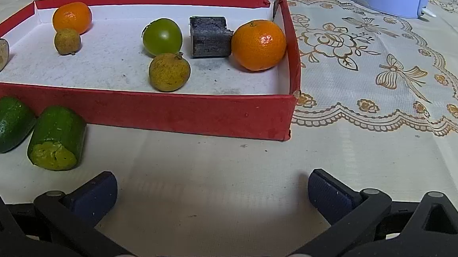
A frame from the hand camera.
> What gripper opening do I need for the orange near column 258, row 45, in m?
0.044 meters
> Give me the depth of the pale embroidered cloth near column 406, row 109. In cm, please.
20.6 centimeters
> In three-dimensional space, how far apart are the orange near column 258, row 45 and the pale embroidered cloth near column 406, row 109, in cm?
13.4 centimeters
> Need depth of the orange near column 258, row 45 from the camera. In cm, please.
22.3 centimeters
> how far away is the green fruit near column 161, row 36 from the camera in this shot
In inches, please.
9.7 inches
